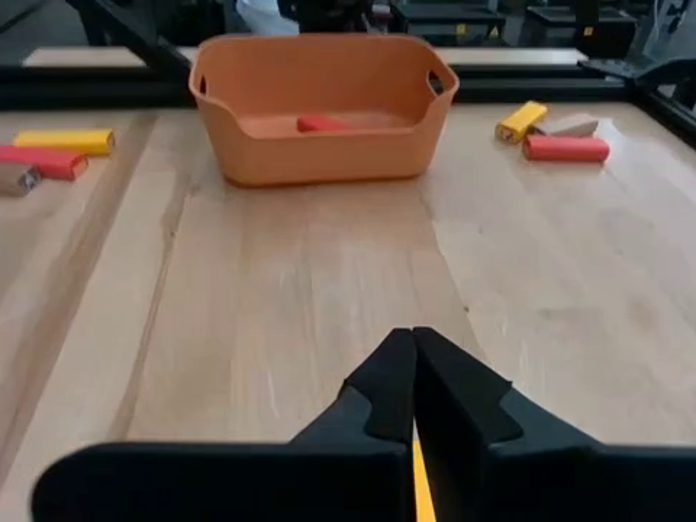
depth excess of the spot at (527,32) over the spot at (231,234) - 173.2 cm
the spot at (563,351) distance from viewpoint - 26.5 cm
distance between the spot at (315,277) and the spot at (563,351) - 15.8 cm
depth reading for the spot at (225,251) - 32.6 cm
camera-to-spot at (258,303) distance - 29.1 cm
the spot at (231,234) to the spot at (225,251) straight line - 2.0 cm
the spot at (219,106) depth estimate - 32.5 cm
